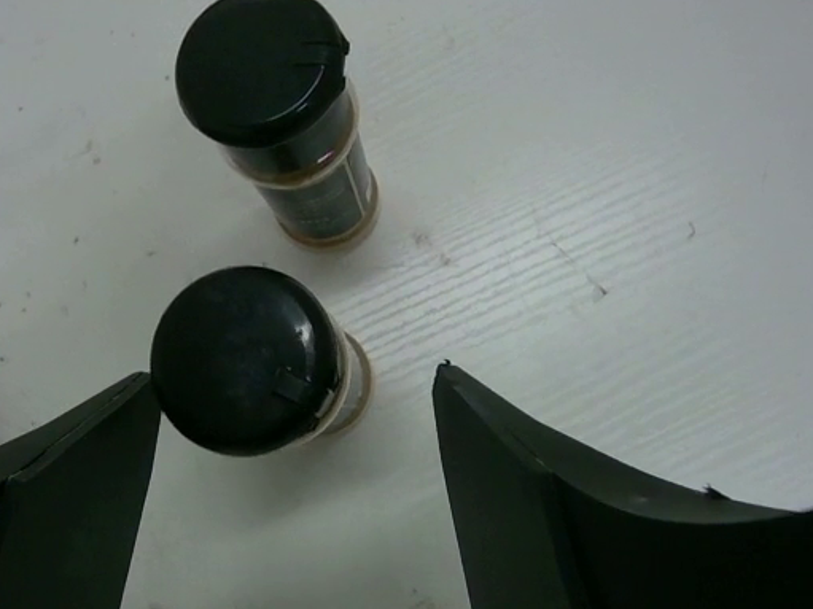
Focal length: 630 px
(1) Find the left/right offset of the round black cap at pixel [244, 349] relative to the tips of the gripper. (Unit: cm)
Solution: 1.0cm to the left
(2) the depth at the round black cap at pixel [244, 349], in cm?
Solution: 13.2cm
